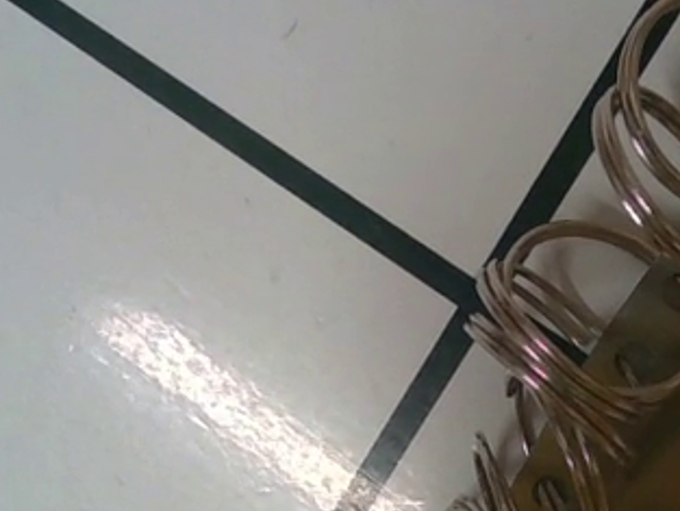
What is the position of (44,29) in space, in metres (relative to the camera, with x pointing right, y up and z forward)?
(-0.038, 0.029, 0.123)

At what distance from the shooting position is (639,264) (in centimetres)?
9.4

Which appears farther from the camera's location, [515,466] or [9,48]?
[9,48]

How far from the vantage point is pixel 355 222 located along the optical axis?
0.107 m

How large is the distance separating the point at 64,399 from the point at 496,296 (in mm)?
67

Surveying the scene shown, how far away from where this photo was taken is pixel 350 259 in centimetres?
10.8

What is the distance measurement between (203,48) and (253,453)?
0.053m

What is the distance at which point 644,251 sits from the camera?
0.306 ft

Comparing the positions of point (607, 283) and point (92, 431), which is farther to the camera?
point (92, 431)

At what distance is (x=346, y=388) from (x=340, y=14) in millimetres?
46

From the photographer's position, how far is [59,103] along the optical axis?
0.405 ft

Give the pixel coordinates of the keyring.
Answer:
(609, 318)

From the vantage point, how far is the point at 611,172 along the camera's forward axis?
0.094 metres

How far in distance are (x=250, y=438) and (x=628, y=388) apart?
0.169 feet

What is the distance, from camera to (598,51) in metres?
0.093

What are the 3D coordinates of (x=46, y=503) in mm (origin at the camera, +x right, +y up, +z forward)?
(-44, -38, 133)

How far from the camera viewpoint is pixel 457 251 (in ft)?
0.336
